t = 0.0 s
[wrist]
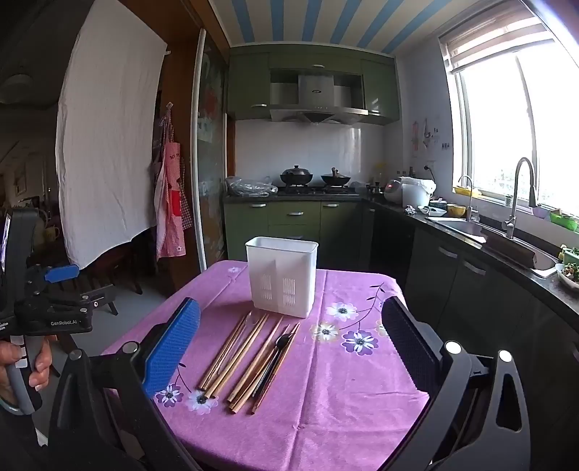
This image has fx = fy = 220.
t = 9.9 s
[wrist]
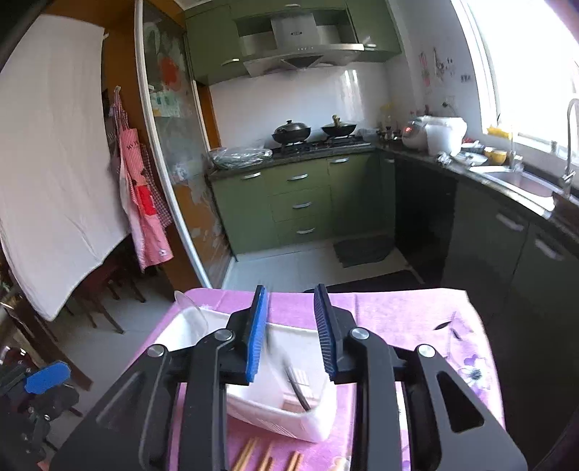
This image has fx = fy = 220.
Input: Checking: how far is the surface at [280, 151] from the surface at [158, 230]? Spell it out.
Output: one hundred fifteen centimetres
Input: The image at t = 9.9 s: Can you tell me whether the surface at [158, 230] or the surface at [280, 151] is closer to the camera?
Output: the surface at [158, 230]
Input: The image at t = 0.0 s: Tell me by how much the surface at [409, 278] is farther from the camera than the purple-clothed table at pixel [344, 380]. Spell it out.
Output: eighty-six centimetres
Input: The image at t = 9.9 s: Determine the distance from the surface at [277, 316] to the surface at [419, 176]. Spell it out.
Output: one hundred five centimetres
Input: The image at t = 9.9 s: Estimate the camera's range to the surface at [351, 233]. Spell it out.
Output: one hundred eighty-one centimetres
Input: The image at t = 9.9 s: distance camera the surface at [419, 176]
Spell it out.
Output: ninety-nine centimetres
